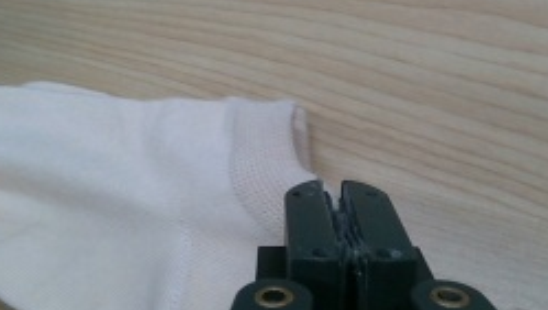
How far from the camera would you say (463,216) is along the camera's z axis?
0.126 metres

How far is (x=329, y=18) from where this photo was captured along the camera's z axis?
188mm

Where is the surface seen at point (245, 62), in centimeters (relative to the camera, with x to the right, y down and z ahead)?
(-1.1, -3.5, 18.9)

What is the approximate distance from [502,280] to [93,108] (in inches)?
6.03

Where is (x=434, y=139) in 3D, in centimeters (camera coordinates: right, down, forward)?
(4.8, -0.5, 14.2)

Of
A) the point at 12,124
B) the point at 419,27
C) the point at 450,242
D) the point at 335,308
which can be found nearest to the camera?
the point at 335,308

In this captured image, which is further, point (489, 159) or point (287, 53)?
point (287, 53)

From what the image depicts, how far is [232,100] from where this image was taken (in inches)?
6.65

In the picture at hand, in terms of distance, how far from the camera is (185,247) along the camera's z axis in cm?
13.0

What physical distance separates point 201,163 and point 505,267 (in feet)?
0.285

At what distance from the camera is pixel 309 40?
18.4 cm

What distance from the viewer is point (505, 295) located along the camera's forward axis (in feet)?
0.365

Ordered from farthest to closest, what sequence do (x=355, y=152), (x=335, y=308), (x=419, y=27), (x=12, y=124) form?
(x=12, y=124) → (x=419, y=27) → (x=355, y=152) → (x=335, y=308)

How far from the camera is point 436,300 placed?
0.069 meters

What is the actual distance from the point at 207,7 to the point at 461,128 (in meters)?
0.126

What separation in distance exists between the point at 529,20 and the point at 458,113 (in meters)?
0.043

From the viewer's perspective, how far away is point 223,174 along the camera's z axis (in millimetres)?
133

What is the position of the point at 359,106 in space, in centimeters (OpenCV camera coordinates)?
(2.8, -1.6, 15.8)

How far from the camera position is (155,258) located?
5.29 inches

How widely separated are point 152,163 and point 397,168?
3.06 inches

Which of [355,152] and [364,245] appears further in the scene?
[355,152]

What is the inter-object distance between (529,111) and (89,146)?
0.146m
